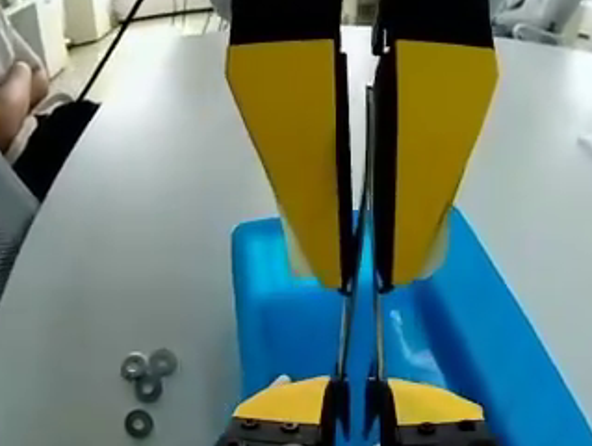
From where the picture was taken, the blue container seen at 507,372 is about 15.0 centimeters away.
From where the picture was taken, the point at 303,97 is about 6.6 centimeters away.
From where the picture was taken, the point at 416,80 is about 6.5 centimeters away.
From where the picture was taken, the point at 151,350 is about 20.0 centimeters away.
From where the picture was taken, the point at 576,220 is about 26.5 centimeters away.
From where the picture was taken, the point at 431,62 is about 6.4 centimeters away.
